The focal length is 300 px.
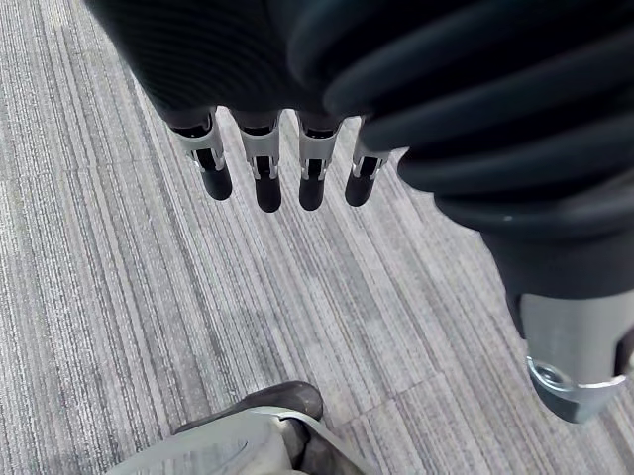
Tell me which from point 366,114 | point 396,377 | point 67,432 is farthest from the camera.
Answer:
point 396,377

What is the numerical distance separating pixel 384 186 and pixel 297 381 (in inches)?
13.96

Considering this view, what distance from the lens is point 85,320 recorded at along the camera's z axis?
1.154ft

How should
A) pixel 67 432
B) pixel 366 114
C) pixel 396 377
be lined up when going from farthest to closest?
pixel 396 377 → pixel 67 432 → pixel 366 114

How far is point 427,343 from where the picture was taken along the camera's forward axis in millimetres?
464

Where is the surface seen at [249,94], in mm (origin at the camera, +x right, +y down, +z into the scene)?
(-18, -35, 69)

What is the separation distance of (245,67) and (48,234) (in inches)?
17.73

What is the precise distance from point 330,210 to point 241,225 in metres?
0.146

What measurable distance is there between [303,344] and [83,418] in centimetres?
25.4

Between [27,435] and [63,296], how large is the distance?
0.147m

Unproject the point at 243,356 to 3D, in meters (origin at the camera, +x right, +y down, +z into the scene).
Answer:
(-0.105, 0.142, 0.383)

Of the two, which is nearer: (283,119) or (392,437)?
(392,437)

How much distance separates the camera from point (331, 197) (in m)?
0.505

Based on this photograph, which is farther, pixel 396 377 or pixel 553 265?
pixel 396 377

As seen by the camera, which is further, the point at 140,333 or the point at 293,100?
the point at 140,333

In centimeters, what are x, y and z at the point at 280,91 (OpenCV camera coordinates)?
(-1.0, -3.5, 6.8)

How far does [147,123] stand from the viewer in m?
0.452

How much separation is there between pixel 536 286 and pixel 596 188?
0.086ft

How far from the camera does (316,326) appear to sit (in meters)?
0.424

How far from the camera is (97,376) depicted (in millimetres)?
338

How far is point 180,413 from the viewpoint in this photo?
0.347 m

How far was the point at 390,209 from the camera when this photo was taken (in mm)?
531

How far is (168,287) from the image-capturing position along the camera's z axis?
38.7 cm
